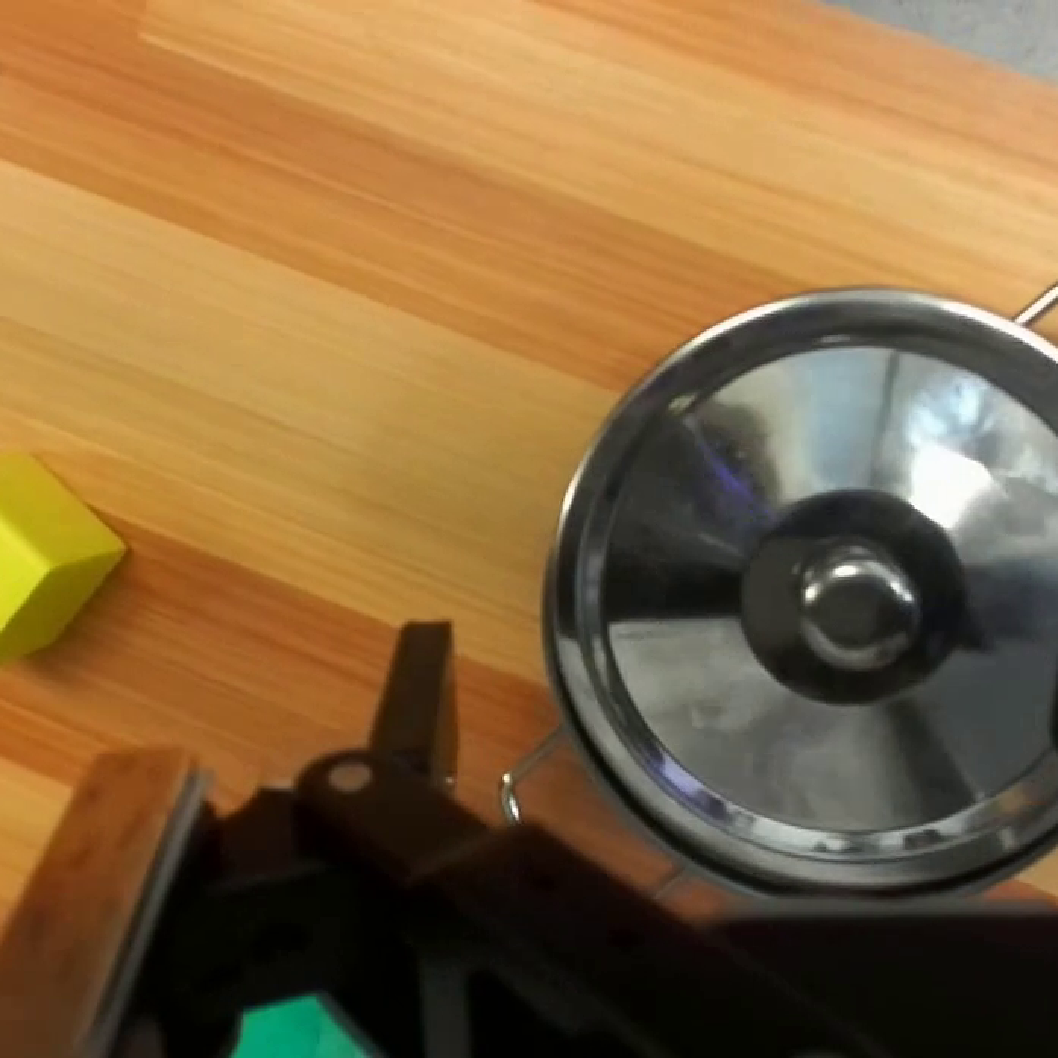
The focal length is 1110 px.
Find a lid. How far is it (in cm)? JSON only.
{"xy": [869, 491], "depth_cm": 20.1}
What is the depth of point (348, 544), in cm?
23.2
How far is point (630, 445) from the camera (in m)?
0.202
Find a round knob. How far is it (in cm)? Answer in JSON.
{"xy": [856, 589], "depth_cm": 20.3}
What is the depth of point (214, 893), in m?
0.108
